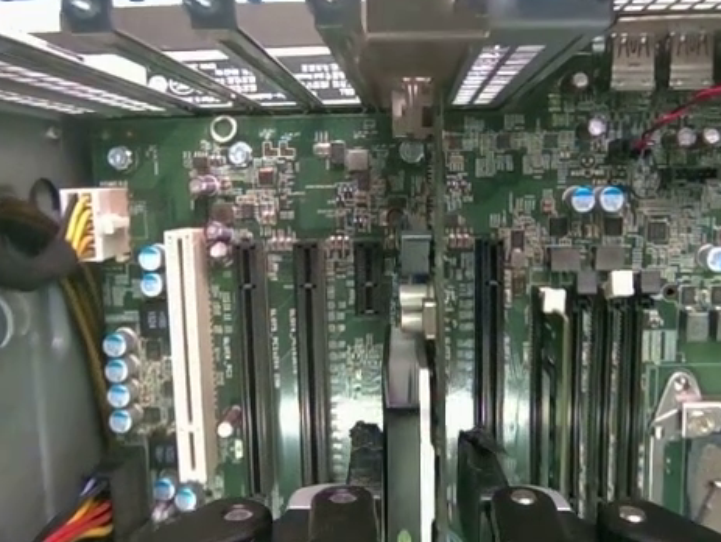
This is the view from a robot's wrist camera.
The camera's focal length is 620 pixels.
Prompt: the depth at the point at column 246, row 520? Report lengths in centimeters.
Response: 9.8 cm or so.

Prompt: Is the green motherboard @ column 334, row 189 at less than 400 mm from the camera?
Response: yep

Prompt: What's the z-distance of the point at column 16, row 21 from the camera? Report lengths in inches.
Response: Approximately 4.1 in.

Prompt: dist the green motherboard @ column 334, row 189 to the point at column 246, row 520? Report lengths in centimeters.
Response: ~13.0 cm

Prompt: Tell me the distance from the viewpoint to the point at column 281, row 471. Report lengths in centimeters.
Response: 22.3 cm, roughly.

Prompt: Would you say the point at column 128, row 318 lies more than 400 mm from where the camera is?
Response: nope

